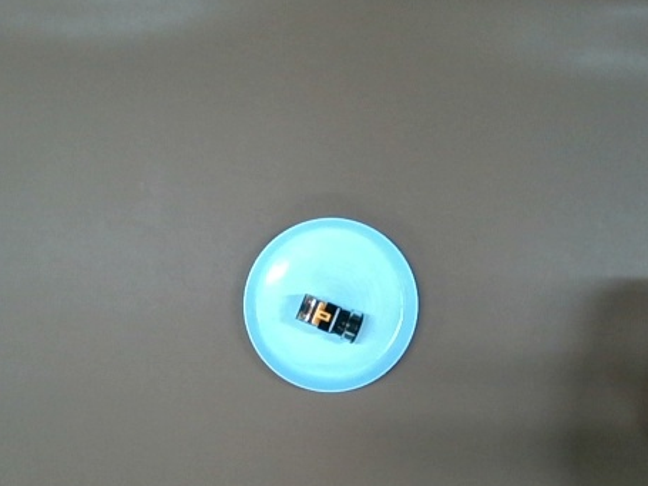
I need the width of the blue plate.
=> The width across the blue plate works out to 186 millimeters.
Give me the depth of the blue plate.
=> The z-distance from the camera to the blue plate is 600 millimeters.
